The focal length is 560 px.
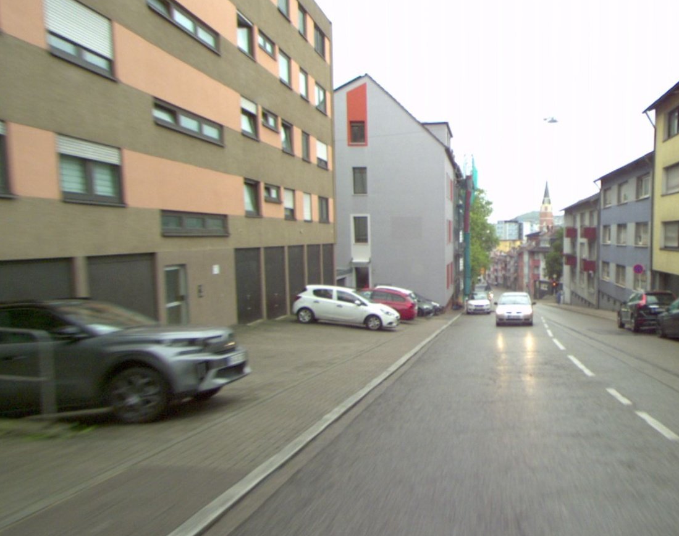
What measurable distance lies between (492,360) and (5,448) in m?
9.50

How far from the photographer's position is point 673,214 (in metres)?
24.2

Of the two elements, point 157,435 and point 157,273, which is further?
point 157,273

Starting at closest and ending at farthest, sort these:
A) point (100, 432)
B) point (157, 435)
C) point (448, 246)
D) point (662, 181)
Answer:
point (157, 435), point (100, 432), point (662, 181), point (448, 246)

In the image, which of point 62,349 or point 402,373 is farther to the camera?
point 402,373

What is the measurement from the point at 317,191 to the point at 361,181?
13.4m

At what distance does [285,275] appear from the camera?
23.9 metres

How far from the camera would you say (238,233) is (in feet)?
64.2

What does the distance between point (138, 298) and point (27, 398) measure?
822 centimetres

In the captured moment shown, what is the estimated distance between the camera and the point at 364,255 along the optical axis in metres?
38.2

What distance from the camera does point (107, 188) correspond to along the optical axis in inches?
551

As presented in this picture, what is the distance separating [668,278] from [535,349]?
58.0 ft

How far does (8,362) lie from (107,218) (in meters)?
6.55

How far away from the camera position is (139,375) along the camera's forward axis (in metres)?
7.13

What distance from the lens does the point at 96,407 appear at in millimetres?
7266

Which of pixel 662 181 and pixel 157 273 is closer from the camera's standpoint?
pixel 157 273

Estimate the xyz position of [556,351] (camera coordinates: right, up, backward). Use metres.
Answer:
(5.43, -2.07, -13.11)

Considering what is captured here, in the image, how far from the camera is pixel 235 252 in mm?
19622

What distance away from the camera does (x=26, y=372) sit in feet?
24.4

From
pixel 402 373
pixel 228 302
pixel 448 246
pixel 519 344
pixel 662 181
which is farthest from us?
pixel 448 246

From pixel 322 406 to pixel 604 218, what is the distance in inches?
1534

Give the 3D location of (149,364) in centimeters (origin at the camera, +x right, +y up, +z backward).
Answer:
(-202, -111, -713)

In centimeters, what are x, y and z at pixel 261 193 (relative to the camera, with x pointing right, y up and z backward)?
(-241, 260, -2163)
